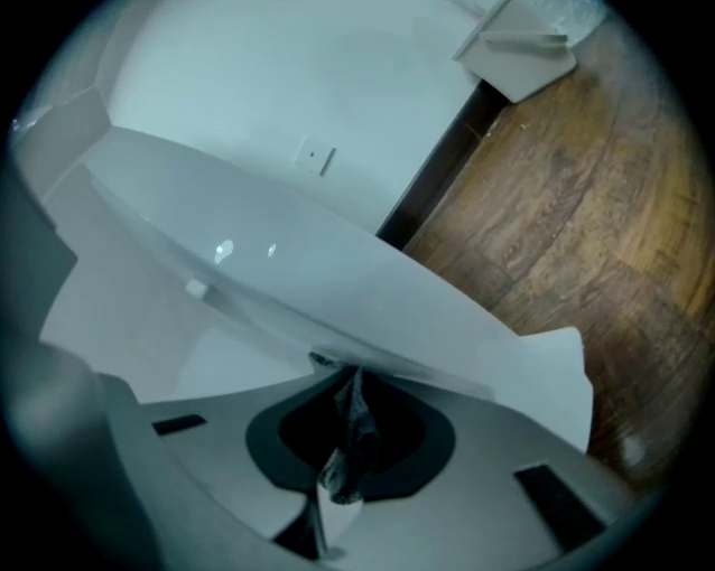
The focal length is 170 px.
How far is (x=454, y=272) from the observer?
0.841ft

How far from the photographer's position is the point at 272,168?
1.371 feet

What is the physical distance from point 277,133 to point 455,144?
49.0 cm

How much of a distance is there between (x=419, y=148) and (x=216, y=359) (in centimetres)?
58.2

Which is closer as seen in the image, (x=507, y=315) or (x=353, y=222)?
(x=507, y=315)

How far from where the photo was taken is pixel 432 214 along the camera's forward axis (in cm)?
42.5

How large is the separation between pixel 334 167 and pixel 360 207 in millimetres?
135

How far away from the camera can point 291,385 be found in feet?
0.254

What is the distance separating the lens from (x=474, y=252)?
230mm

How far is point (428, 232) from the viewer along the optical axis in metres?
0.399

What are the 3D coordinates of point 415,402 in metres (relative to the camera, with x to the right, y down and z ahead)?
(0.026, 0.052, 0.064)

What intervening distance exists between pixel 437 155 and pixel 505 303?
414 millimetres

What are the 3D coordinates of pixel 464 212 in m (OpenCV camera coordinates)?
(0.215, -0.148, 0.293)

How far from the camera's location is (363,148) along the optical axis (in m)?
0.374

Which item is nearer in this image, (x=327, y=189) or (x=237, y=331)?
(x=237, y=331)

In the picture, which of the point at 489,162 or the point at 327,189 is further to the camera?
the point at 327,189

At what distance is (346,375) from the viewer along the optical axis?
0.094m
